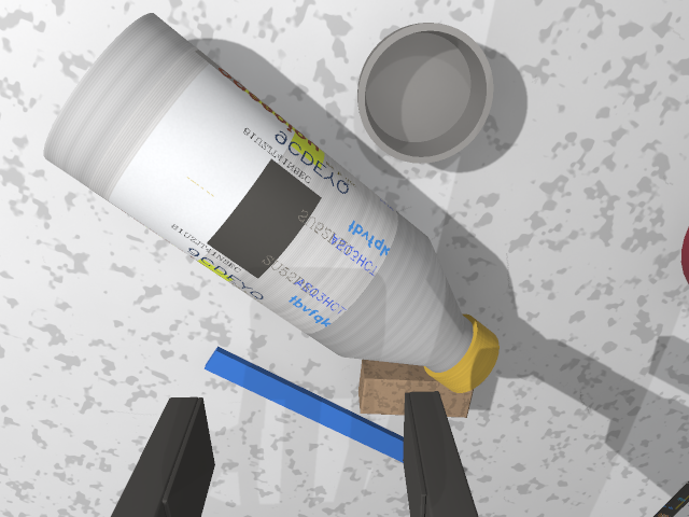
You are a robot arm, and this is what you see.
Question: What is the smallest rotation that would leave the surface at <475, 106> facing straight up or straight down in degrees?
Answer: about 84 deg

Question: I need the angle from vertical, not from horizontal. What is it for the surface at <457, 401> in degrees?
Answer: about 90 deg

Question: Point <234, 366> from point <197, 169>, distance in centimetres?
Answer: about 12.4 cm

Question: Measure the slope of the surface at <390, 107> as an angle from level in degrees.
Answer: about 0 deg

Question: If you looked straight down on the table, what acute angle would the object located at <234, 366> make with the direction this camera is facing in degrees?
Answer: about 52 deg

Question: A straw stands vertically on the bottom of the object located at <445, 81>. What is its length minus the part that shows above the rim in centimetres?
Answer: about 1.6 cm

